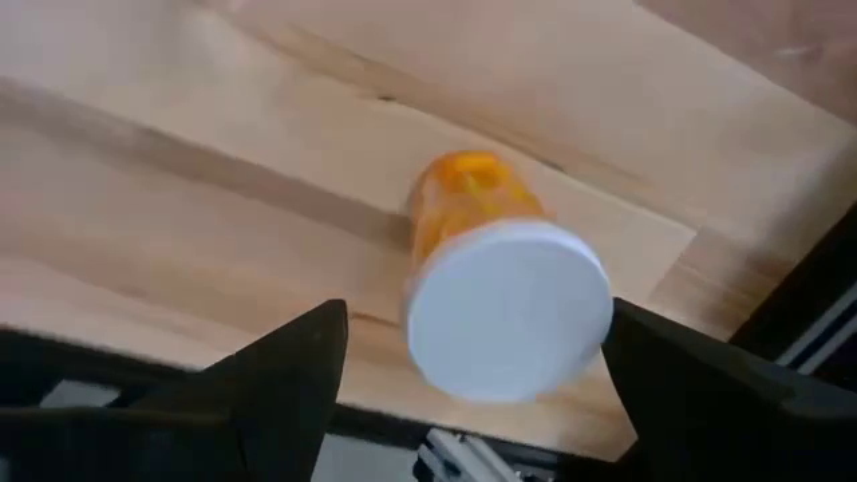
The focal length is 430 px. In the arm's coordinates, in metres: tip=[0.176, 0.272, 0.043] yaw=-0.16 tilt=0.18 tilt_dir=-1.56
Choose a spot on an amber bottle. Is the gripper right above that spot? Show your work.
Amber bottle: pixel (502, 295)
Going straight down, the gripper lands at: (480, 314)
Gap right in the picture: about 0.002 m
Gap up in the picture: about 0.018 m
Picture right, in the arm's axes = (cos(yaw), sin(yaw)) = (cos(-0.16), sin(-0.16)) = (0.987, -0.159)
Picture up, in the arm's axes = (-sin(yaw), cos(yaw)) = (0.159, 0.987)
Move = gap right * picture right + gap up * picture up = 0.002 * (0.987, -0.159) + 0.018 * (0.159, 0.987) = (0.005, 0.017) m
Goal = tip + move = (0.176, 0.272) + (0.005, 0.017) = (0.181, 0.289) m
Length of the move = sqrt(0.005^2 + 0.017^2) = 0.018 m
Lined up (within 0.02 m)? 0.018 < 0.02, so yes
